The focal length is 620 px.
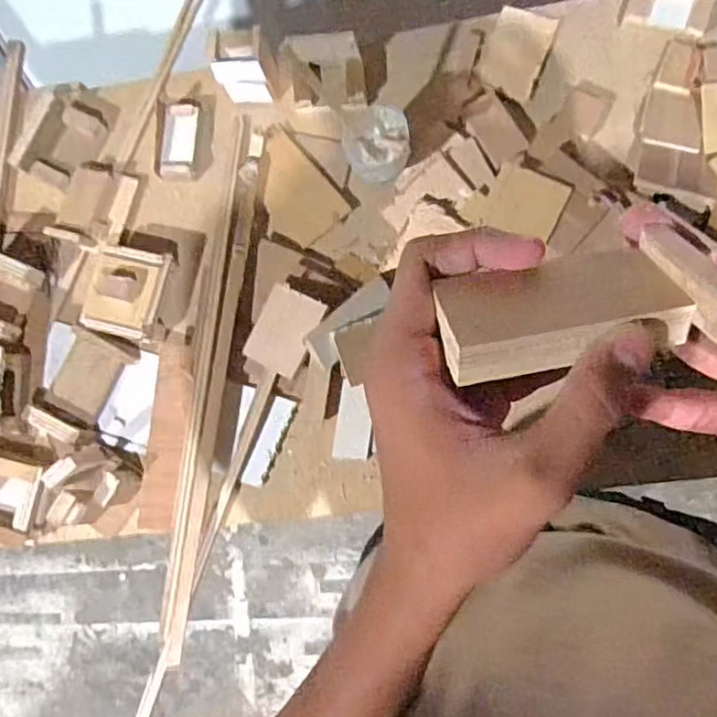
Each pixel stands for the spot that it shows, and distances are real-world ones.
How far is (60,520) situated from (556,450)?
0.57 metres

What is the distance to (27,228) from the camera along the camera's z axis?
0.73 metres

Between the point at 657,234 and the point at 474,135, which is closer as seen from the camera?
the point at 657,234

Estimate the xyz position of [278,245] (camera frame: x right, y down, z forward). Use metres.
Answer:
(-0.089, -0.126, 0.695)

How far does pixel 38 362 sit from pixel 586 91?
67.6 cm

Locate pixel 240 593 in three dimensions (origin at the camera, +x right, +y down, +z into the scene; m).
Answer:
(-0.285, 0.566, 1.501)

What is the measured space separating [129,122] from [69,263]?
179 mm

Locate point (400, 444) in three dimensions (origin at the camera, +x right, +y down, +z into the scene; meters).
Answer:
(0.016, 0.032, 0.233)

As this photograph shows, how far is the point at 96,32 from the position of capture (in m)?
1.21

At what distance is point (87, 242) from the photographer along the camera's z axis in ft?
2.32

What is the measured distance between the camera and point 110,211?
0.71 meters

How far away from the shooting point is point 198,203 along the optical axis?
71.9 centimetres

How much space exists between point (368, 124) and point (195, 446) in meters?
0.39

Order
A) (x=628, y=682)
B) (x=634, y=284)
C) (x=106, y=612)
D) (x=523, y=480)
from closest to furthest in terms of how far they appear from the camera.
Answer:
(x=523, y=480)
(x=634, y=284)
(x=628, y=682)
(x=106, y=612)

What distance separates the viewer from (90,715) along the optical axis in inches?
60.78

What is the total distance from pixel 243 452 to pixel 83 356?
0.21 m

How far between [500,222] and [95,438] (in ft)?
1.64

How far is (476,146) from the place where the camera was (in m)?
0.67

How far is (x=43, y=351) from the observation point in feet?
2.35

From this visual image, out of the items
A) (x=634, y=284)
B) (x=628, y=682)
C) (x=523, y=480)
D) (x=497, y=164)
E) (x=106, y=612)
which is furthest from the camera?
(x=106, y=612)

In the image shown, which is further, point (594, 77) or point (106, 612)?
point (106, 612)

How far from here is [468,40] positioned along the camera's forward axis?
683 millimetres

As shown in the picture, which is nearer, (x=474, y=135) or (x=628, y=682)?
(x=628, y=682)
